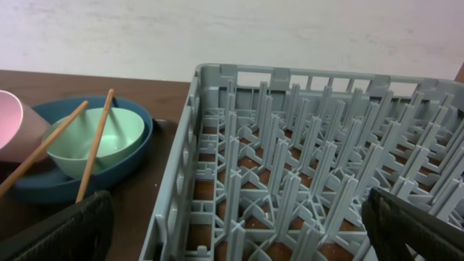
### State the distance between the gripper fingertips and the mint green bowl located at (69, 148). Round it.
Around 33 cm, I'd say.

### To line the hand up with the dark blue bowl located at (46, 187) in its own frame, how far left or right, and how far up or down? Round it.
The sideways and vertical offset from the gripper's axis to the dark blue bowl located at (46, 187) is 19 cm left and 9 cm down.

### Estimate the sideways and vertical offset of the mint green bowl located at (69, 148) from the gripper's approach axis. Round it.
To center the mint green bowl located at (69, 148) on the tool axis, the gripper moves 23 cm left and 11 cm down.

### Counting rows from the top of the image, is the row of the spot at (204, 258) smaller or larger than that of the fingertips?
The row number is larger for the spot at (204, 258).

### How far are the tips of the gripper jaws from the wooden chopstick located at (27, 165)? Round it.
About 27 cm from the wooden chopstick located at (27, 165).

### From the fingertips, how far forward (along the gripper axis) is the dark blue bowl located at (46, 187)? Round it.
Something like 12 cm.

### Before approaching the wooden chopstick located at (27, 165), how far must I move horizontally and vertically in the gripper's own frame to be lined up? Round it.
To center the wooden chopstick located at (27, 165) on the tool axis, the gripper moves 21 cm left and 8 cm down.

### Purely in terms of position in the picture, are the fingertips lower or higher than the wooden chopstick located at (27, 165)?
In the picture, the fingertips appear lower than the wooden chopstick located at (27, 165).

